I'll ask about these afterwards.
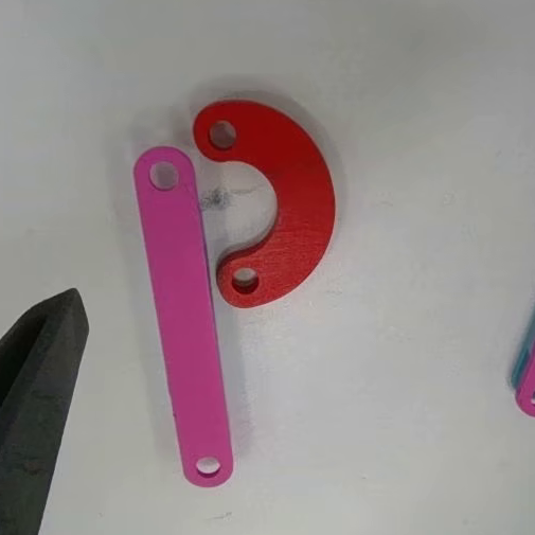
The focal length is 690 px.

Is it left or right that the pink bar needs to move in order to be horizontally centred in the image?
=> right
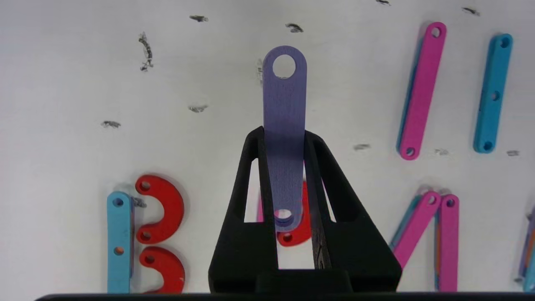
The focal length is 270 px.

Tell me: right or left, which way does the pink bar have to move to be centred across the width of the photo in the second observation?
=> left
